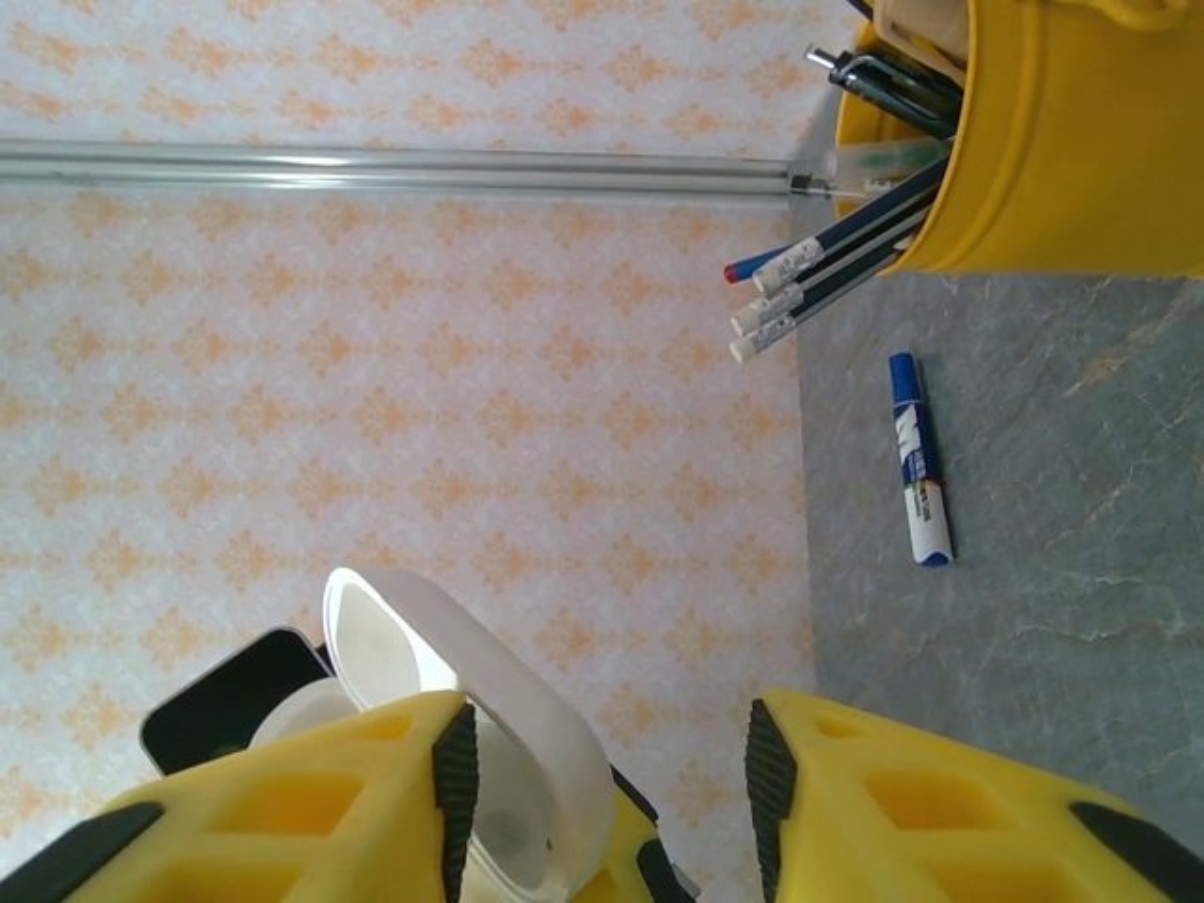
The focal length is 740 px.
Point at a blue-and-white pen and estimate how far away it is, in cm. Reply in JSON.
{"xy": [913, 427], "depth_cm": 42.5}
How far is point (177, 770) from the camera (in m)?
0.168
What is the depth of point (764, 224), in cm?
79.4
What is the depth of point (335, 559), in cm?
70.6
